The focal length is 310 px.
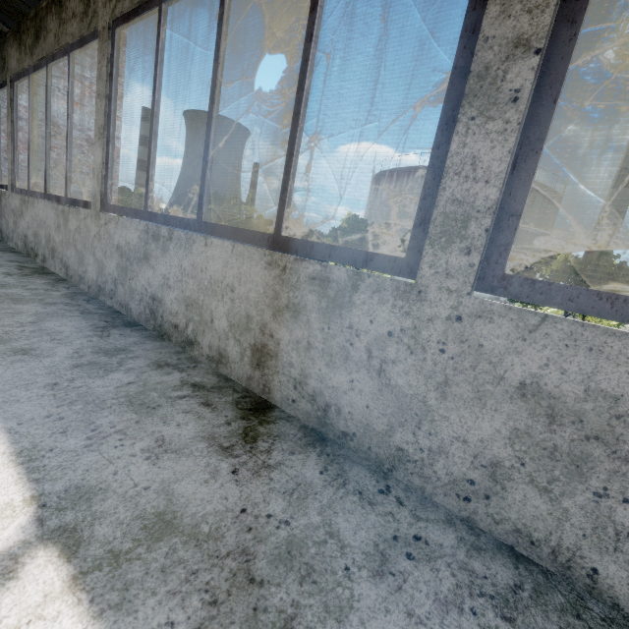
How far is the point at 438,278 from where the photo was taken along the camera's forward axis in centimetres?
117

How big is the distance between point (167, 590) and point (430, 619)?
67 cm

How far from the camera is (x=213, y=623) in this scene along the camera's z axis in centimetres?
72

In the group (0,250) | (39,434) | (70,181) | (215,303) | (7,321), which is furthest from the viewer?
(0,250)

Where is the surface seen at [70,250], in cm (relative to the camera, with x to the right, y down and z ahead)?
(-262, -69, 338)

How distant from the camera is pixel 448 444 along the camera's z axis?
1188 mm

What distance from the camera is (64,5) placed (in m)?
3.09

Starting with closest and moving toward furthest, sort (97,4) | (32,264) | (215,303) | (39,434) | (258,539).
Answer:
(258,539)
(39,434)
(215,303)
(97,4)
(32,264)

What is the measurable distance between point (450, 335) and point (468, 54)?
987 millimetres

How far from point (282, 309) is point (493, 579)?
129 cm

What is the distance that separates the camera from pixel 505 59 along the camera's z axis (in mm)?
1014

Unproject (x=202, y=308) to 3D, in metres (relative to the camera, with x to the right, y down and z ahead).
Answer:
(-0.73, -0.04, 2.04)

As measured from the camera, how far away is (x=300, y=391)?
1602 mm

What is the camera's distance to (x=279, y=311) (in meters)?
1.65

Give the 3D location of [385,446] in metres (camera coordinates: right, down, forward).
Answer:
(0.30, 0.56, 1.34)

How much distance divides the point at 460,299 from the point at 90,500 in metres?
1.37

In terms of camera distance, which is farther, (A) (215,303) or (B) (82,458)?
(A) (215,303)

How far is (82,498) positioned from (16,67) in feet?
19.5

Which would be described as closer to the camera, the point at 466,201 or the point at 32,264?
the point at 466,201

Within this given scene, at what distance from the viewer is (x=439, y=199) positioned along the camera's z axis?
3.79ft

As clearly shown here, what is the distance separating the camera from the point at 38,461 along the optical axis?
106cm

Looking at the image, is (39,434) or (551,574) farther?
(39,434)

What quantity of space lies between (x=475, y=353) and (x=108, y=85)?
11.5ft
